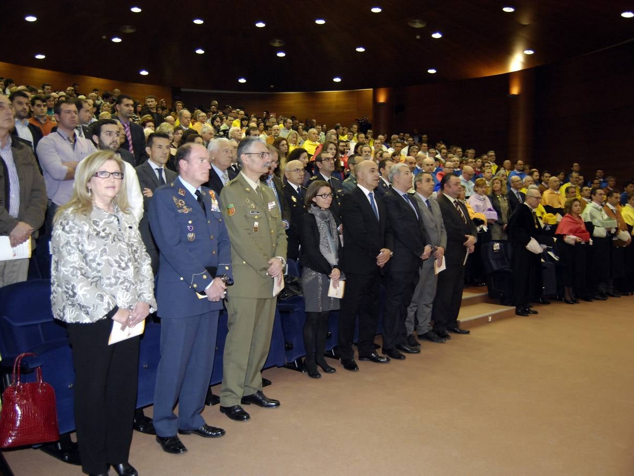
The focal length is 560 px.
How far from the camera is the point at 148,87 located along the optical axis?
683 inches

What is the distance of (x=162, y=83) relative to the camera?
17.2 m

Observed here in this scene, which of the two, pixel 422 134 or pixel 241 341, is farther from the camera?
pixel 422 134

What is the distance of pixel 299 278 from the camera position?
4275 millimetres

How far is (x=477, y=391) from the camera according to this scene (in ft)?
12.8

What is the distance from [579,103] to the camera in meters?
13.8

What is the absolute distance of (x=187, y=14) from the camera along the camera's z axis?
11079 millimetres

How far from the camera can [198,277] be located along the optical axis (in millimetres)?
2825

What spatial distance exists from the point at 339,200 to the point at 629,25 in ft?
29.6

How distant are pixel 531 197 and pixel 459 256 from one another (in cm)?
188

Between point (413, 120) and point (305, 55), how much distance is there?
459cm

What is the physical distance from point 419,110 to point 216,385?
14639 mm

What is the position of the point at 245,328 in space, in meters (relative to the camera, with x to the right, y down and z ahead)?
(-0.42, 0.54, 3.33)

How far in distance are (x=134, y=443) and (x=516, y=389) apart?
2558mm

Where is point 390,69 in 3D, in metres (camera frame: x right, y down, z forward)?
(1.97, -4.56, 15.27)

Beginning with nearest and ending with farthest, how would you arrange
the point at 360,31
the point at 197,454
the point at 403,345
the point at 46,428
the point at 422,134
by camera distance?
1. the point at 46,428
2. the point at 197,454
3. the point at 403,345
4. the point at 360,31
5. the point at 422,134

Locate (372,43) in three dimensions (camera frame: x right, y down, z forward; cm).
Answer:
(127, -446, 1298)

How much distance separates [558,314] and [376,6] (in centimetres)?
666

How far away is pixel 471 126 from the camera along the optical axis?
16.1m

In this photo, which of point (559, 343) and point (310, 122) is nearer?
point (559, 343)

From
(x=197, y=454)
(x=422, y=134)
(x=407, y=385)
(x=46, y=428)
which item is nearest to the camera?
(x=46, y=428)

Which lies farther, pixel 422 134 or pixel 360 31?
pixel 422 134

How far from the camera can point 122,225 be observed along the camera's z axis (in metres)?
2.45
